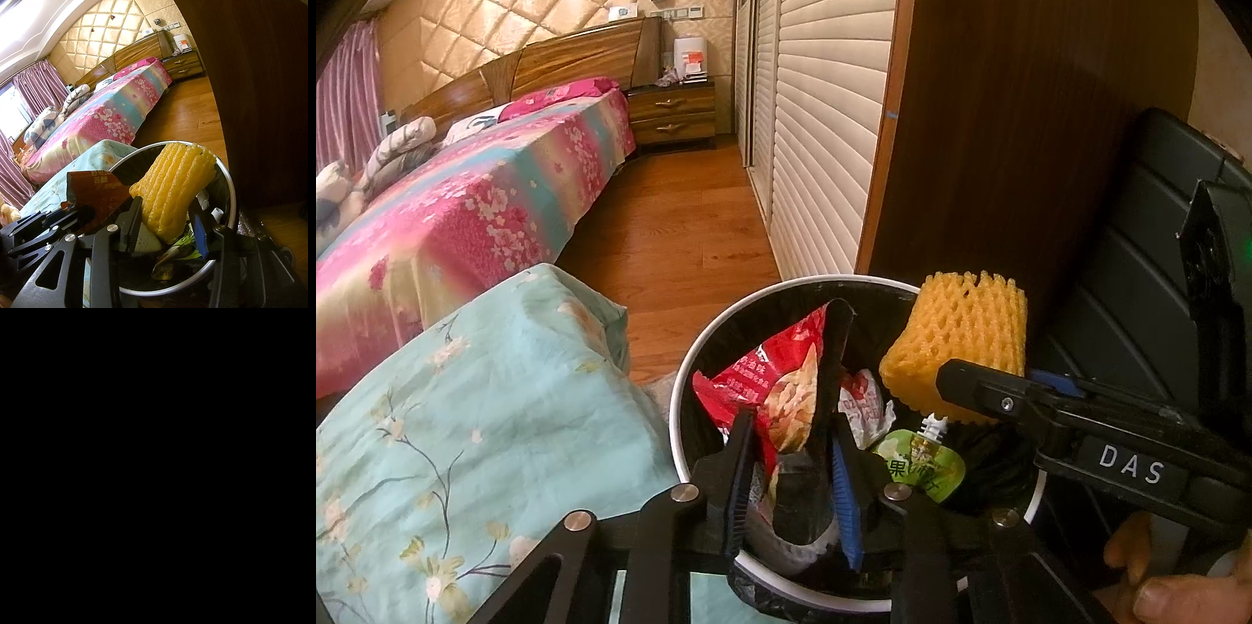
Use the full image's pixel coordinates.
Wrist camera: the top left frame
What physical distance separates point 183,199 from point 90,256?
0.242 feet

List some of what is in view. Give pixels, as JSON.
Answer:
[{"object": "bin", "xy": [231, 189]}, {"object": "yellow foam fruit net", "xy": [172, 189]}]

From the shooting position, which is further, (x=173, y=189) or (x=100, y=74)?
(x=100, y=74)

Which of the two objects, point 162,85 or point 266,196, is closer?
point 266,196

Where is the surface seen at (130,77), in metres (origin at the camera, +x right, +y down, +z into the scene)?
(-0.248, -0.773, 1.335)

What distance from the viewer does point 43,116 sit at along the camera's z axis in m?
1.382

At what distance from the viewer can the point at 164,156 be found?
0.417ft

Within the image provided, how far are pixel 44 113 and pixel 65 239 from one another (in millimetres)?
1936

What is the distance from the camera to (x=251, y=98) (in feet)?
0.868

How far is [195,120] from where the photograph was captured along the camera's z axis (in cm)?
114.8

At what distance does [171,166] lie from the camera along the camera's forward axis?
4.52 inches

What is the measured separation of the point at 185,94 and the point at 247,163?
142.6cm

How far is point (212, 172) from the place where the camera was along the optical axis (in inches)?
4.41

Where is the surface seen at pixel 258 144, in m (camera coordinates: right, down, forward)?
(0.279, -0.031, 0.325)

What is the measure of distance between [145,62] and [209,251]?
6.748 ft

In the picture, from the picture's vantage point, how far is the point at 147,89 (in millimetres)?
1340

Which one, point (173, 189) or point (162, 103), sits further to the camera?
point (162, 103)

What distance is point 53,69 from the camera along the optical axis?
2.283 m
